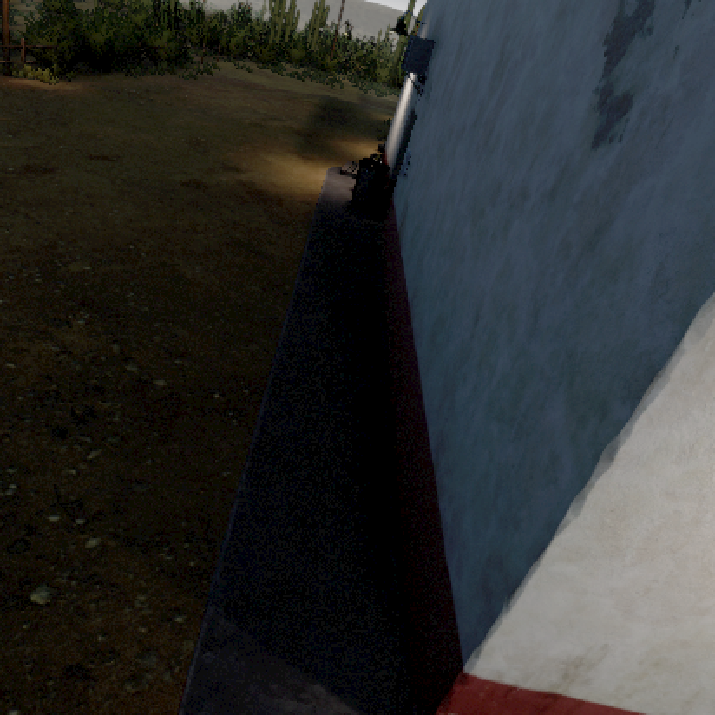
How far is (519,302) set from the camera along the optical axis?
3.23m

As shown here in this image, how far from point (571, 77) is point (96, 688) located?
4.32 meters

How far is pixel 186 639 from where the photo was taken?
3324 millimetres

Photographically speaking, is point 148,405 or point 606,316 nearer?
point 606,316

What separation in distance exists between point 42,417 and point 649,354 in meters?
4.40

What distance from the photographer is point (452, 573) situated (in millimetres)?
3271

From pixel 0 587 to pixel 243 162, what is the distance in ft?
36.9

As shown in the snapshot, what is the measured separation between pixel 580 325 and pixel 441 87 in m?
6.29

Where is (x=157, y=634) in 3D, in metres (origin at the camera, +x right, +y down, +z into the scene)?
(-1.22, 1.65, 3.30)

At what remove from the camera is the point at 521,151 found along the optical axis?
380 centimetres

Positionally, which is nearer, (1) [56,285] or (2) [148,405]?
(2) [148,405]

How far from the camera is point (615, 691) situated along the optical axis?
9.40 feet

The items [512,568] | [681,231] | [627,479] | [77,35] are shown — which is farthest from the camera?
[77,35]

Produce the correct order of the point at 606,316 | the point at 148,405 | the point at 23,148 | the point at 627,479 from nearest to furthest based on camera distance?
the point at 627,479 → the point at 606,316 → the point at 148,405 → the point at 23,148

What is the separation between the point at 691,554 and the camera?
2.36 meters

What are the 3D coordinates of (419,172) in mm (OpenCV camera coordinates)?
(830, -2624, 7837)

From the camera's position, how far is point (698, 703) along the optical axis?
289 cm

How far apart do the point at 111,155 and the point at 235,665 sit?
1038 centimetres

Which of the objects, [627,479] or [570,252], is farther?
[570,252]

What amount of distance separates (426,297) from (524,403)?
2.83 metres

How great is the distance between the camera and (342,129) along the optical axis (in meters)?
19.5

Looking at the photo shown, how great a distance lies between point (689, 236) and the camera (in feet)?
6.40

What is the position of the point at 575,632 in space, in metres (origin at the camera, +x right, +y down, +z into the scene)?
(0.95, 1.22, 2.64)
